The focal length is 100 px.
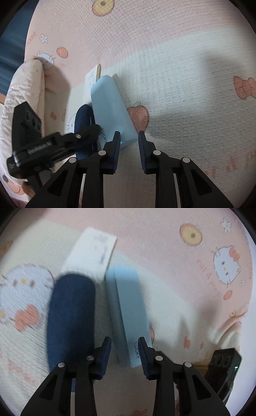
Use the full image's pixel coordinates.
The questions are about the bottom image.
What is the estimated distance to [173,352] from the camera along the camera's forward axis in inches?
9.47

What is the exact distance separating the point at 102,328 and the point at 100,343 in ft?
0.077

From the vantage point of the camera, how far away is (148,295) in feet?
0.721

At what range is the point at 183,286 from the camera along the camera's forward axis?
0.270 meters

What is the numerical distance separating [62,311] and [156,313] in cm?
19.2

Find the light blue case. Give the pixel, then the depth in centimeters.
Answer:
(128, 317), 13.9 centimeters

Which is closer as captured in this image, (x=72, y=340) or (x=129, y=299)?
(x=72, y=340)

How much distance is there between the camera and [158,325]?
22.2 centimetres

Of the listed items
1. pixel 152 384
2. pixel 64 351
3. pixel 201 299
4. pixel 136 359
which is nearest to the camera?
pixel 64 351

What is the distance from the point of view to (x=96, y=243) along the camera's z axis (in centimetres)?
15.5

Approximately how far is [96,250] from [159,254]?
15.4cm

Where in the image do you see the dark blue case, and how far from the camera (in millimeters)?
(70, 320), 99 millimeters

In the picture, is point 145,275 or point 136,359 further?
point 145,275

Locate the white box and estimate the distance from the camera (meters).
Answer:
(91,252), 0.147 meters

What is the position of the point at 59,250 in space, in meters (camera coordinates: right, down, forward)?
(-0.121, -0.116, 0.118)

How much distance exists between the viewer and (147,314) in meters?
0.208

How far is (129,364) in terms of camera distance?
5.04 inches

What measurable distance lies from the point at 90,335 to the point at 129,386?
134 millimetres

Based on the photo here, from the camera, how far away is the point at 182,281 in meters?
0.259

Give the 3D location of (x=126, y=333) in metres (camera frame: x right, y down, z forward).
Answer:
(-0.001, 0.026, 0.133)
